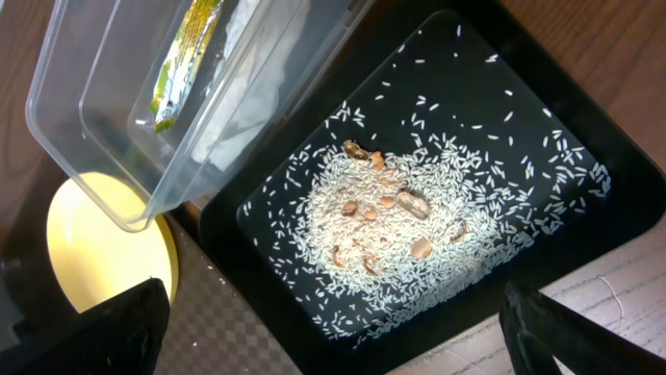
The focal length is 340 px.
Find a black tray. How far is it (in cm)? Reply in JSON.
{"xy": [620, 218], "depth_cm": 20.2}
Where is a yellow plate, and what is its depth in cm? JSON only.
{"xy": [107, 258], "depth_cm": 37.8}
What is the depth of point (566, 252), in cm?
21.4
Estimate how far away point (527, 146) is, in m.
0.22
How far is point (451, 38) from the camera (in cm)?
22.7
